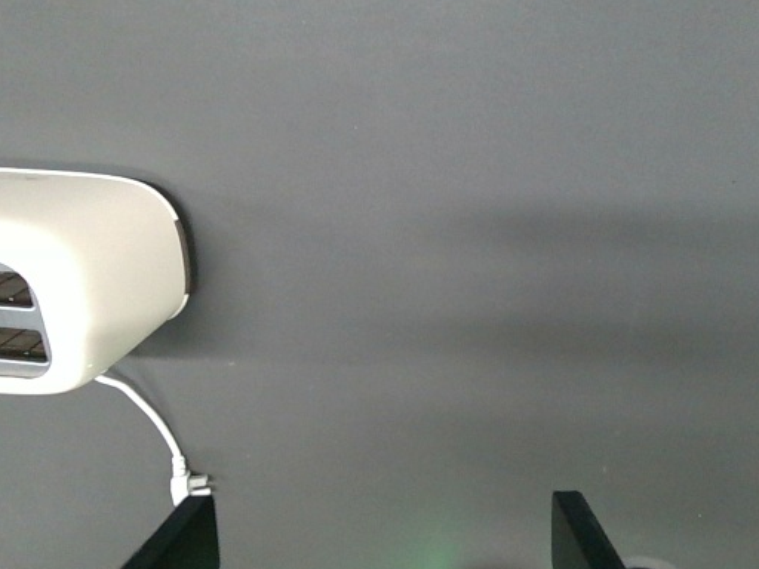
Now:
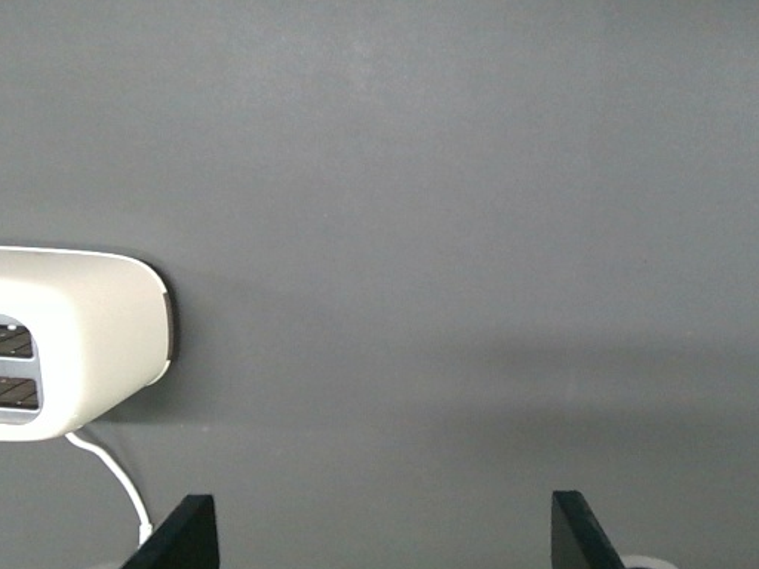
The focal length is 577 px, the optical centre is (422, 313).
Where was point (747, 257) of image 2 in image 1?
out of view
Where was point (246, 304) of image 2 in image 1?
[268, 231]
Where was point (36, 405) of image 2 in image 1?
[44, 356]
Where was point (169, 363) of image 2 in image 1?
[188, 297]
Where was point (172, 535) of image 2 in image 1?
on the gripper
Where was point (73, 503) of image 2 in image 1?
[102, 435]
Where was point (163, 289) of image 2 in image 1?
[174, 216]
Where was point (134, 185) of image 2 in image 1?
[130, 94]
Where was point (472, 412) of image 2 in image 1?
[520, 349]
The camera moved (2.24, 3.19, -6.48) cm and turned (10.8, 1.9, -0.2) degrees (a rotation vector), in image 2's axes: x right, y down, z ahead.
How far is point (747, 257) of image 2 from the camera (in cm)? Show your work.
Same point in image 1: out of view, so can't triangulate
Depth ≈ 53.2 cm
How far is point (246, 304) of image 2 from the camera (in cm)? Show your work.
Same point in image 1: (268, 231)
Lens distortion: small
Without the rotation = (268, 231) rotated by (-10.8, -1.9, 0.2) degrees = (249, 340)
Disparity in y = 340 - 304 = 36 px
Pixels from centre = 340 - 313 = 27 px
Depth = (focal length · move down - pixels from centre · move ahead) / disparity = (577 · 3.19 - 27 · (-6.48)) / 36 = (1840.63 - (-174.96)) / 36 = 2015.59 / 36 = 56.0 cm
